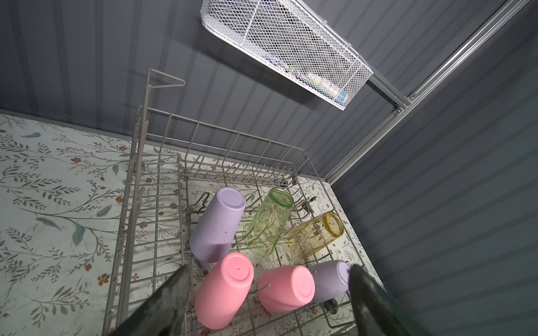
Measured across, the lilac plastic tumbler at pixel (211, 237) comes to 2.8 inches.
A ruler laid along the lilac plastic tumbler at pixel (211, 237) would read about 5.7 inches.
Given the lilac plastic tumbler at pixel (211, 237) and the pink cup at pixel (221, 295), the farther one from the lens is the lilac plastic tumbler.
